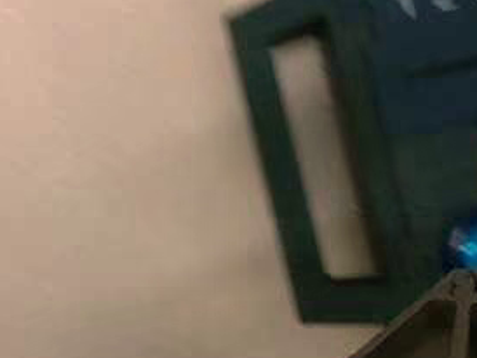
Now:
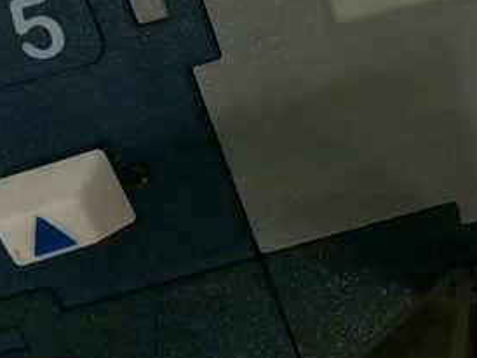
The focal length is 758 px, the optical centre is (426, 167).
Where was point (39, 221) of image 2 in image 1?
out of view
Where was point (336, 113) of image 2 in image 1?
out of view
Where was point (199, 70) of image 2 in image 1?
out of view
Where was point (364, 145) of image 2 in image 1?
out of view
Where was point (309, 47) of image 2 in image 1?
out of view
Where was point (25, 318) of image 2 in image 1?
out of view
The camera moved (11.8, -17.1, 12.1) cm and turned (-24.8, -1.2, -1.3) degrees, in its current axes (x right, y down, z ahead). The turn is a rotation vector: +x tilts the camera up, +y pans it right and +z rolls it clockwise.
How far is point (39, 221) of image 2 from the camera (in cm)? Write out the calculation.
Match in image 1: out of view, so can't triangulate
Depth by eye ≈ 11.4 cm
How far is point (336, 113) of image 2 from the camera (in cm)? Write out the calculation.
Match in image 1: out of view, so can't triangulate
Depth by eye ≈ 13.0 cm
